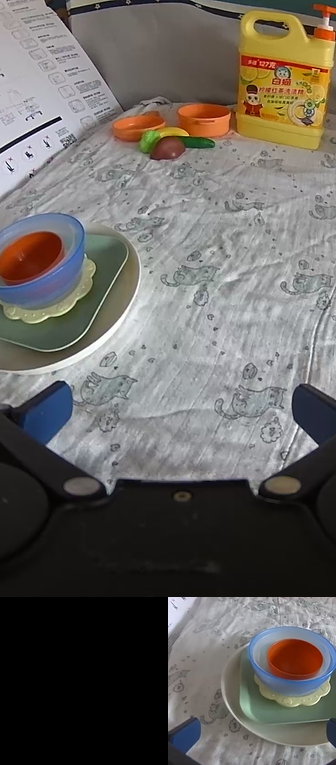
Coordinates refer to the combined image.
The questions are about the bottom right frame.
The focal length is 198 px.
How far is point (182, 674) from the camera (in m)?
0.272
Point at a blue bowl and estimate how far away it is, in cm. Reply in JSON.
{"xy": [277, 683], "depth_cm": 20.1}
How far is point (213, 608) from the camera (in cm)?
41.4
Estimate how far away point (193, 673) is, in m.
0.275
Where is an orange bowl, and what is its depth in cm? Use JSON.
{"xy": [295, 660], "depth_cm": 24.3}
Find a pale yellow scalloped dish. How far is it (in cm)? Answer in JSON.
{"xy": [287, 699], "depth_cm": 22.1}
